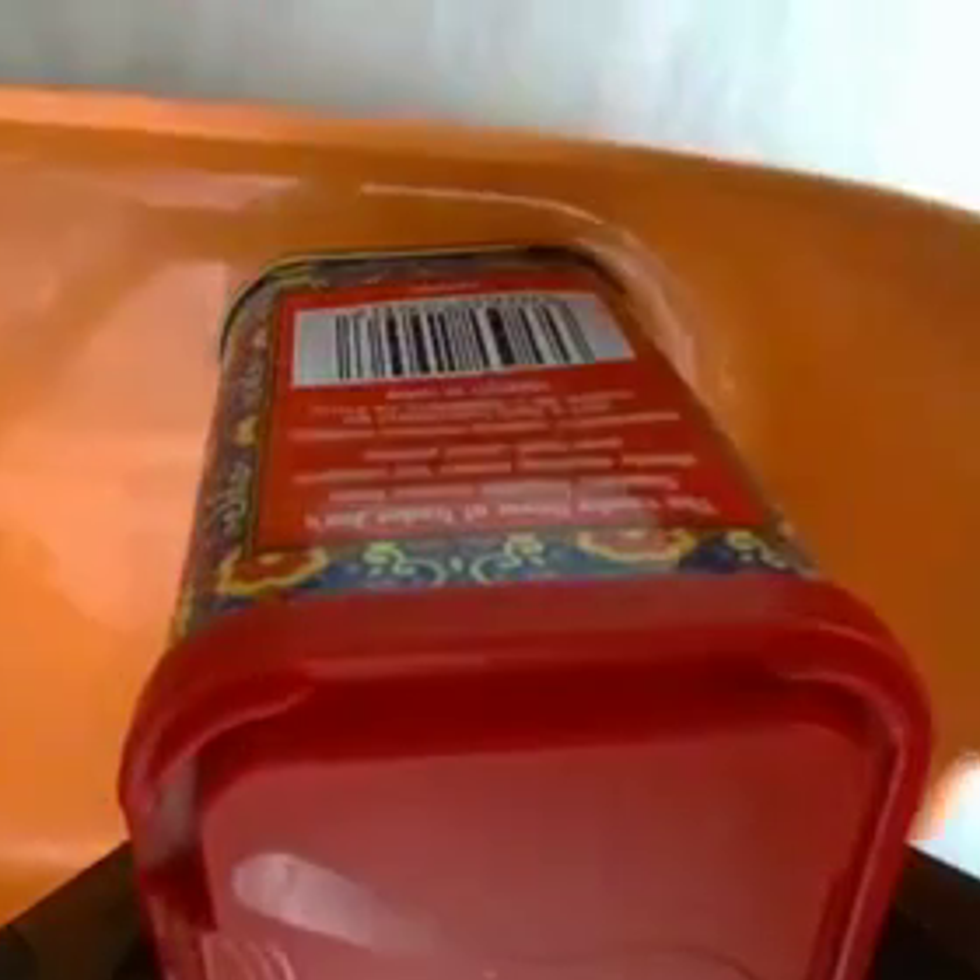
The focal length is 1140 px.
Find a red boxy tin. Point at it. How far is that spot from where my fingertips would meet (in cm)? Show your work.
Where the fingertips would meet: pixel (496, 828), depth ≈ 10.9 cm
Red boxy tin: pixel (523, 768), depth ≈ 6.4 cm
Forward = object depth - fingertip depth = 6.4 - 10.9 = -4.5 cm
Right of the fingertips ≈ -0.3 cm
Down from the fingertips ≈ -1.1 cm
Straight-line distance = sqrt(forward^2 + right^2 + down^2) = sqrt((-4.5)^2 + (-0.3)^2 + (-1.1)^2) = 4.6 cm
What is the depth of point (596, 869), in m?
0.068
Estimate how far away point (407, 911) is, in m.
0.069
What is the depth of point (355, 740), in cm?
6.3
